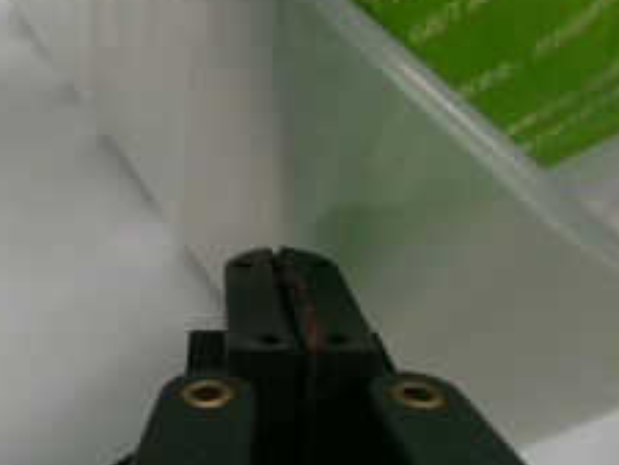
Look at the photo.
### Of the point at (42, 56) and the point at (138, 243), which is a longer way from the camera?
point at (42, 56)

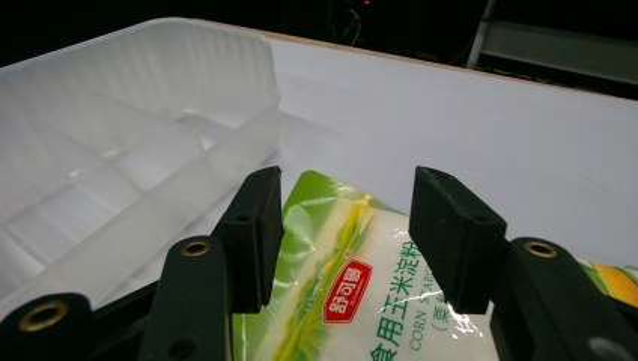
### Of the pouch @ (354, 300) and the point at (184, 221), which is a longer way from the camera?
point at (184, 221)

